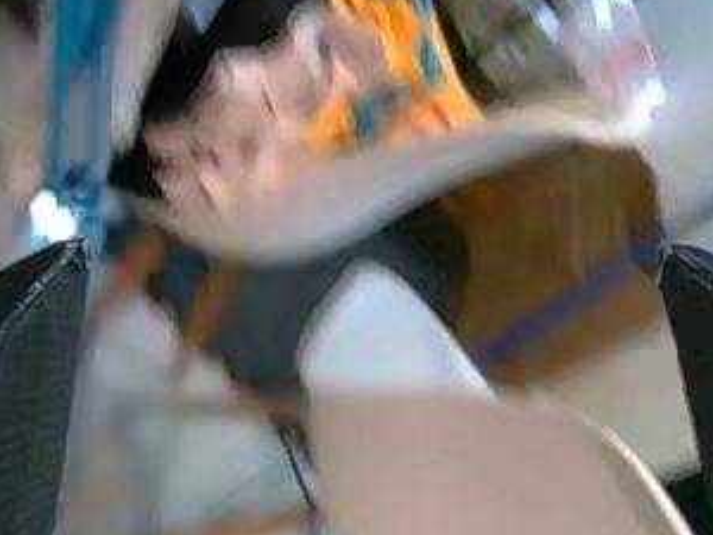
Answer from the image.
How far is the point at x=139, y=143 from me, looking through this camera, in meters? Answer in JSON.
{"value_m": 0.755}
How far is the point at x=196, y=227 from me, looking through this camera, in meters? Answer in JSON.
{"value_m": 0.797}
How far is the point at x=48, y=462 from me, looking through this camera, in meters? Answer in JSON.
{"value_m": 0.097}
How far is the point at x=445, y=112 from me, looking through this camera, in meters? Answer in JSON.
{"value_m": 0.798}
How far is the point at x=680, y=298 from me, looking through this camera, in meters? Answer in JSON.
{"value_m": 0.111}
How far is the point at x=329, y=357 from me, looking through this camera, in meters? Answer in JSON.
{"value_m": 0.911}
